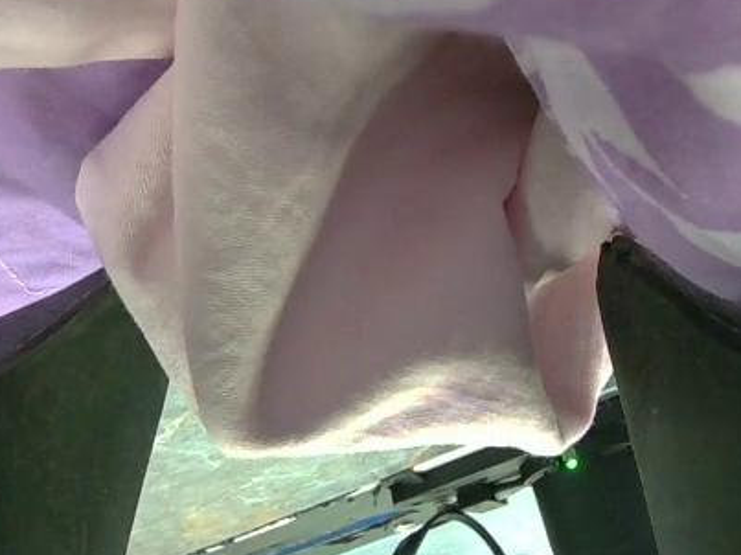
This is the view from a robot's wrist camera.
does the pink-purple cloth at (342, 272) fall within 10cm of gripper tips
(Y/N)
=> Y.
